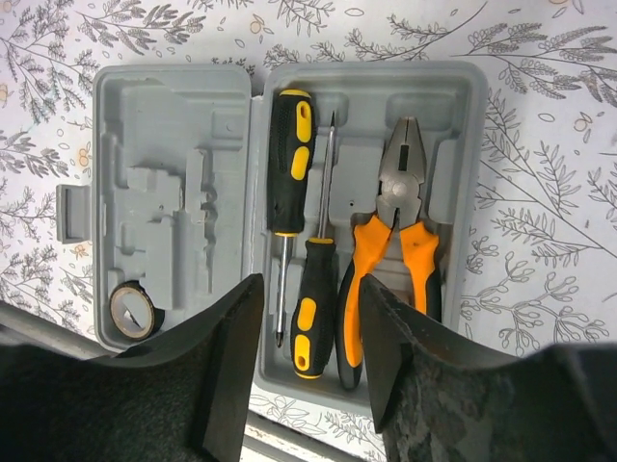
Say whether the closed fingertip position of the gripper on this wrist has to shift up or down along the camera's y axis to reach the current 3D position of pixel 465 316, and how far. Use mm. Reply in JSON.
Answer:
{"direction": "down", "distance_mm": 29}

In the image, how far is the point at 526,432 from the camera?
40 mm

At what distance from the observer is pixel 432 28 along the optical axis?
0.684 ft

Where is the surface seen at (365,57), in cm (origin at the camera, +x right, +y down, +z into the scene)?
(3.2, -10.6, 22.2)

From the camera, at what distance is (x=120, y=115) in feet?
0.883

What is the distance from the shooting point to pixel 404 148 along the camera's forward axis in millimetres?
200

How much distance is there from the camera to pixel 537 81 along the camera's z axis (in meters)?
0.196

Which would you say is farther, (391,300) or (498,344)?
(498,344)

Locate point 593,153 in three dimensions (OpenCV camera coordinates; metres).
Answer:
(0.145, -0.042, 0.193)

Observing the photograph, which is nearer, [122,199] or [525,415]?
[525,415]

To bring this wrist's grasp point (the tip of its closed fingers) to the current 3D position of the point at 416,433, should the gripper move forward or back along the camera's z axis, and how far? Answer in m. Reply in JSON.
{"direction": "back", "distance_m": 0.080}

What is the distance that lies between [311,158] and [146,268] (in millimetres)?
144

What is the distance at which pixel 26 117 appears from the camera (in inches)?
12.10

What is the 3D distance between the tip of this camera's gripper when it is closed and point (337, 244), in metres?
0.077

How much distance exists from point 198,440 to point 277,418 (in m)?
0.221

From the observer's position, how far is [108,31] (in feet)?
0.896

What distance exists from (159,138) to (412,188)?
7.01 inches

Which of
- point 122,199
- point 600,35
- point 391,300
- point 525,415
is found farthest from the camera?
point 122,199

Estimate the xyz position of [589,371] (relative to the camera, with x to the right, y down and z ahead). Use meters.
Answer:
(0.024, 0.012, 0.032)

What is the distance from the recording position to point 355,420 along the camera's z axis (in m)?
0.251

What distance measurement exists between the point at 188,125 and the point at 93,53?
0.104m

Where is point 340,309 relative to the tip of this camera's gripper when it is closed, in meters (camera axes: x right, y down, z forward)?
(0.017, 0.024, 0.068)

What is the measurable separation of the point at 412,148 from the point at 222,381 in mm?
157

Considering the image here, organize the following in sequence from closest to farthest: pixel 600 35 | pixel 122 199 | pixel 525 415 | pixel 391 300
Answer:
pixel 525 415 → pixel 391 300 → pixel 600 35 → pixel 122 199

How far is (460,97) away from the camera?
195 mm

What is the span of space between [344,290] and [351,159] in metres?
0.075
